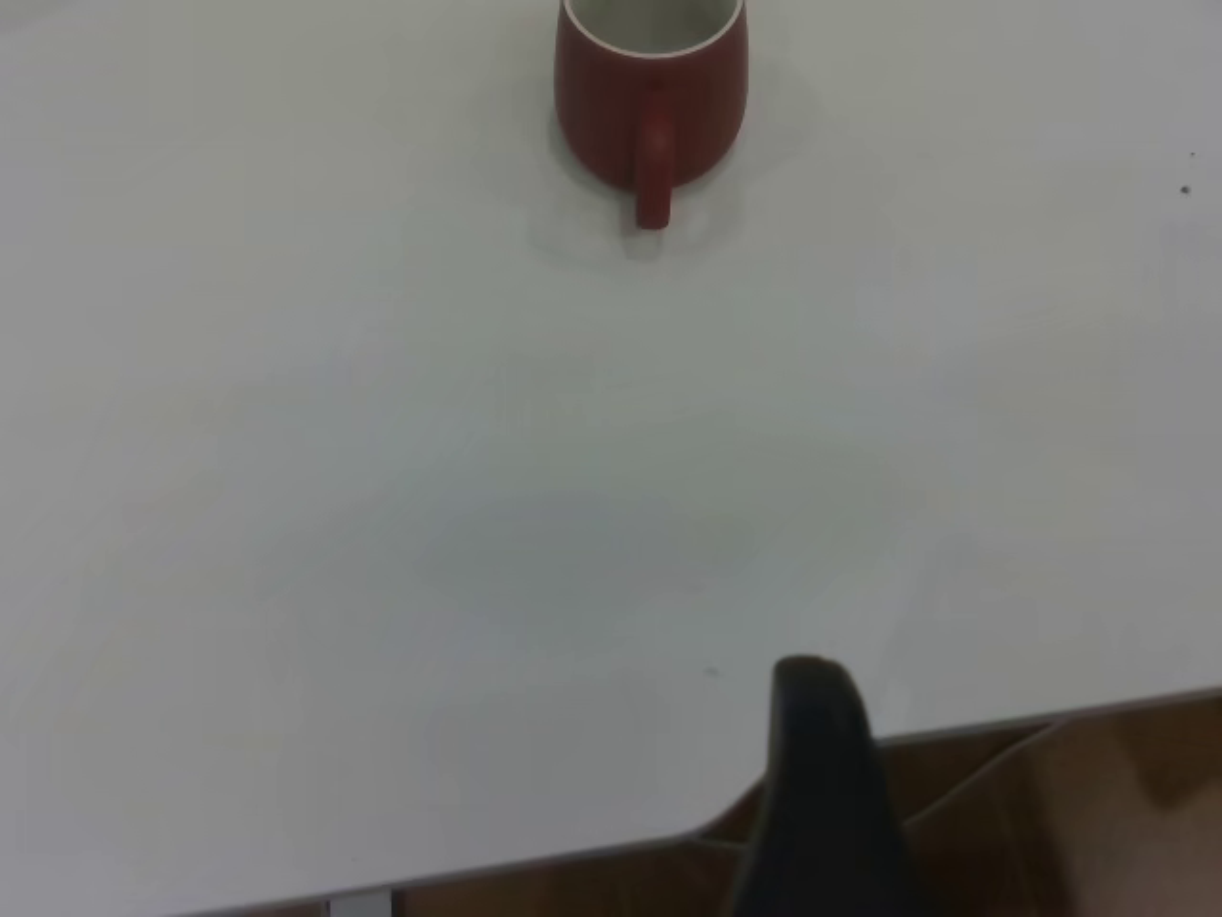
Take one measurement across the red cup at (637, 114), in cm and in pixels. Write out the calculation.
True size ≈ 8.8 cm
Edge pixels: (558, 114), (743, 114)
Size in the image = 743 - 558 = 185 px
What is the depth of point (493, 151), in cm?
58.1
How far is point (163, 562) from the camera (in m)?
0.489
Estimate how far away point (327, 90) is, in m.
0.597
